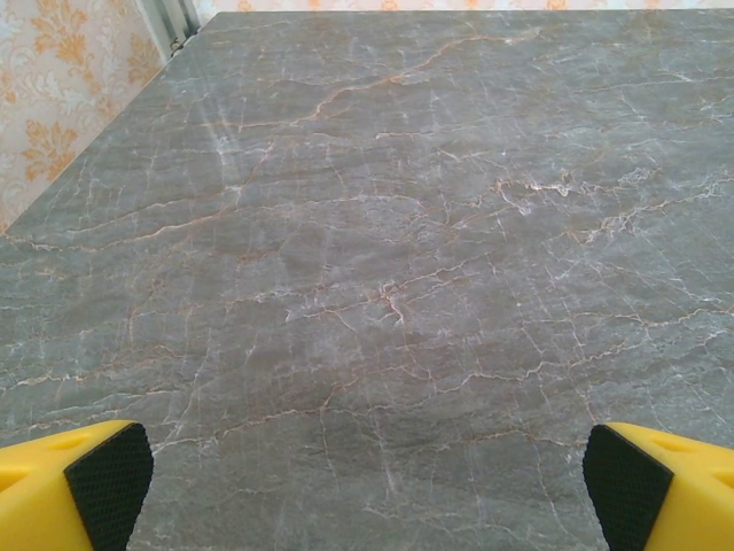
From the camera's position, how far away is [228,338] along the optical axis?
0.194m

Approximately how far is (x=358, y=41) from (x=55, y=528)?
14.56 inches

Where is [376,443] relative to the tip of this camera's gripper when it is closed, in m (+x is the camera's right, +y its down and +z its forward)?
(0.004, 0.025, 0.066)

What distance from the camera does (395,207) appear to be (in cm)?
23.4

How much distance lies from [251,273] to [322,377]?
6.7cm

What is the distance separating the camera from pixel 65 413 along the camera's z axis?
18.0 cm

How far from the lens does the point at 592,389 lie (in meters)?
0.164

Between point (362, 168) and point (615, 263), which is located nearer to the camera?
point (615, 263)

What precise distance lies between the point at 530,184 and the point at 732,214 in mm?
91

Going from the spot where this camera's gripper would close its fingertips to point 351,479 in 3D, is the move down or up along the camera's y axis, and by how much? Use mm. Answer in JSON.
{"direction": "down", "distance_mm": 34}

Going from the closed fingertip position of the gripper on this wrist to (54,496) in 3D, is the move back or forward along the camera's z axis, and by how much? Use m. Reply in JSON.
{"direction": "back", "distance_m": 0.026}

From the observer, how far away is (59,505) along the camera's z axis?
0.068m

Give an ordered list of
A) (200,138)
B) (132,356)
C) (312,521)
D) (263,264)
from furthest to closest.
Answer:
(200,138) > (263,264) > (132,356) > (312,521)

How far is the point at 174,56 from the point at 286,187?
21.5 cm

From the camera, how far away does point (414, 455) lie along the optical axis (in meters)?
0.156

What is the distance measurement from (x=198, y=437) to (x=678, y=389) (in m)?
0.176

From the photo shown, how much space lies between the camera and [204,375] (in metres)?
0.184

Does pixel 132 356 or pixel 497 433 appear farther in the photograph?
pixel 132 356

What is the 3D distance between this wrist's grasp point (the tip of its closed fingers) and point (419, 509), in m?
0.068

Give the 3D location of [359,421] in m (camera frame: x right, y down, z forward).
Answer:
(-0.001, 0.053, 0.165)

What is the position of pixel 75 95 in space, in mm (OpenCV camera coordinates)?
(-235, -148, 366)

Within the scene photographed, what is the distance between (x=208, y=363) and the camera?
18.8 cm

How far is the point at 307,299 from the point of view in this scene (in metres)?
0.203

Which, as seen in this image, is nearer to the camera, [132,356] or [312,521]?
[312,521]

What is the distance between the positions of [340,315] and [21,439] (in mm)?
134

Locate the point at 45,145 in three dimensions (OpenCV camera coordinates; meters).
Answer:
(-0.244, -0.101, 0.345)

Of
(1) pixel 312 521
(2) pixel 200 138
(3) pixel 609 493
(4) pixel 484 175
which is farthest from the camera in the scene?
(2) pixel 200 138
